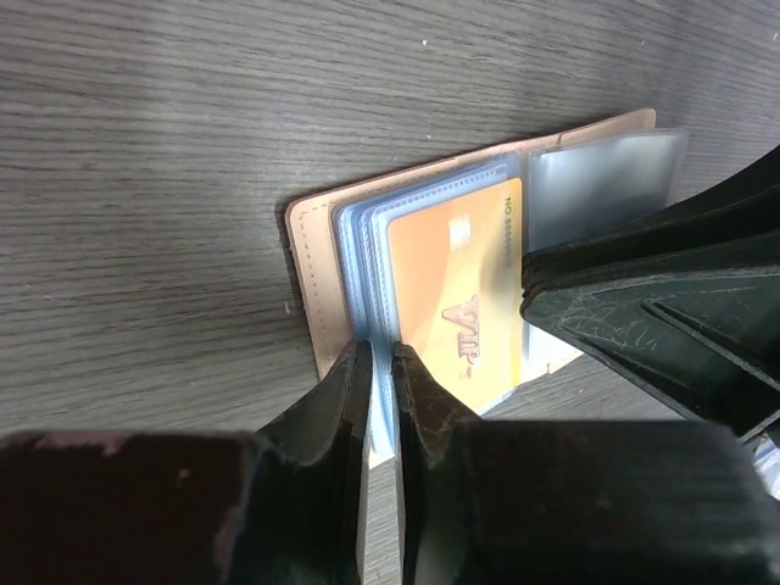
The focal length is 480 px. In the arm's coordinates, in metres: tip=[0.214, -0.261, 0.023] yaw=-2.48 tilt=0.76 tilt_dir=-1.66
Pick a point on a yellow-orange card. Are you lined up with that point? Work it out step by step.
Yellow-orange card: at (456, 250)
Spot straight below the gripper: (362, 341)
Error right in the picture: about 0.026 m
Error up in the picture: about 0.030 m
Picture right, in the arm's axes = (cos(yaw), sin(yaw)) = (cos(-2.48), sin(-2.48)) = (-0.789, -0.614)
Picture up, in the arm's axes = (-sin(yaw), cos(yaw)) = (0.614, -0.789)
Move = error right * picture right + error up * picture up = 0.026 * (-0.789, -0.614) + 0.030 * (0.614, -0.789) = (-0.002, -0.040) m
Goal = tip + move = (0.214, -0.261) + (-0.002, -0.040) = (0.212, -0.301) m
Distance to move = sqrt((-0.002)^2 + (-0.040)^2) = 0.040 m
Lined up (within 0.02 m)? 0.040 >= 0.02, so no
